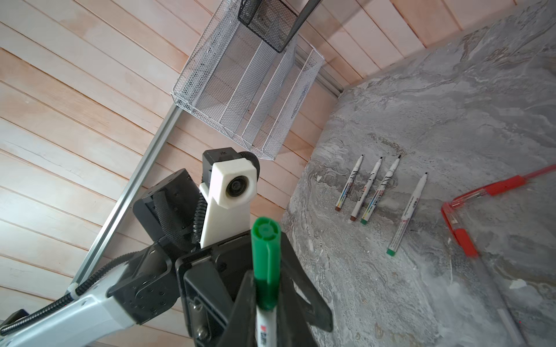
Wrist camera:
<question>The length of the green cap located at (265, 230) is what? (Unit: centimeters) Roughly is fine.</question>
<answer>about 4 cm</answer>
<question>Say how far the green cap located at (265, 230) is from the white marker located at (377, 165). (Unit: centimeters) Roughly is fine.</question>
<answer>about 38 cm</answer>
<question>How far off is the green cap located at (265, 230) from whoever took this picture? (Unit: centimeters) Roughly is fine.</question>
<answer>about 8 cm</answer>
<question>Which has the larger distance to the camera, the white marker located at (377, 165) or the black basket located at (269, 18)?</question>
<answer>the black basket</answer>
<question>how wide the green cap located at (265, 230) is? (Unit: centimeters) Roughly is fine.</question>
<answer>about 1 cm</answer>
